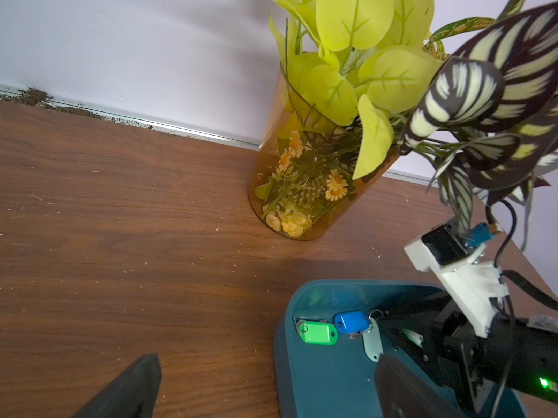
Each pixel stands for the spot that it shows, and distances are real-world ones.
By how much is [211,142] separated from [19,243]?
0.27 meters

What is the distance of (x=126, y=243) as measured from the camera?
24.8 centimetres

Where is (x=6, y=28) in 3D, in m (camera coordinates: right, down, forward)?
(-0.324, -0.201, 0.267)

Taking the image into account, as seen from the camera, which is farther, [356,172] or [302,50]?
[302,50]

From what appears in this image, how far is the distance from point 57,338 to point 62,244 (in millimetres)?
89

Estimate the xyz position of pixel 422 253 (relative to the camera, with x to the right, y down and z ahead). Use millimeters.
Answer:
(132, 39, 227)

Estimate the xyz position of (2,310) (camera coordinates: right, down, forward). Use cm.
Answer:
(-23.2, 7.9, 17.5)

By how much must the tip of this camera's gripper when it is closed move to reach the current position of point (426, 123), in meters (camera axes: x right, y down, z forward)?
(0.083, -0.097, 0.039)

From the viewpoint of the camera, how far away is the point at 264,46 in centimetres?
33.7

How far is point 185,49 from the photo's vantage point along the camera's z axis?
32.3 cm

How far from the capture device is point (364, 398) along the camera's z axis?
245 mm

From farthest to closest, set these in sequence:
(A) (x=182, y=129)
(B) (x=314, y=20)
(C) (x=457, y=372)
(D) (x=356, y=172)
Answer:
(A) (x=182, y=129) → (C) (x=457, y=372) → (B) (x=314, y=20) → (D) (x=356, y=172)

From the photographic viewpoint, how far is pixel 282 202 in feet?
1.00

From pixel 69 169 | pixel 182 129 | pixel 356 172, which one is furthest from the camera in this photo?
pixel 182 129

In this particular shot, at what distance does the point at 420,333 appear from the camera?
9.21 inches

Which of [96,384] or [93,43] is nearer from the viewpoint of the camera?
[96,384]

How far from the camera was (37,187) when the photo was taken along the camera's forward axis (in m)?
0.25

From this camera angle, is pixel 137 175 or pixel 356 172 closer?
pixel 356 172

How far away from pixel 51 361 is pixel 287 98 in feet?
0.96

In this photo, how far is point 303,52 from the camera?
208 mm

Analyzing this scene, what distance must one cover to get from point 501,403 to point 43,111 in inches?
24.98

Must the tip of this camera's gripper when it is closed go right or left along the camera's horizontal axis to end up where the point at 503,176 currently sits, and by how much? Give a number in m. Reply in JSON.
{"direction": "right", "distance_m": 0.132}

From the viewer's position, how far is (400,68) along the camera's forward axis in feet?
0.50

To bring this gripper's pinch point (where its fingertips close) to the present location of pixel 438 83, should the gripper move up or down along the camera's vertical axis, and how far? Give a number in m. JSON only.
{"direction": "up", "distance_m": 0.112}

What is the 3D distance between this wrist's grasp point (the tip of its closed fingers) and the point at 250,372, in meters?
0.16

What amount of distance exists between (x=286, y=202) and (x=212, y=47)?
0.741 feet

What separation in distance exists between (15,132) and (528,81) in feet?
1.56
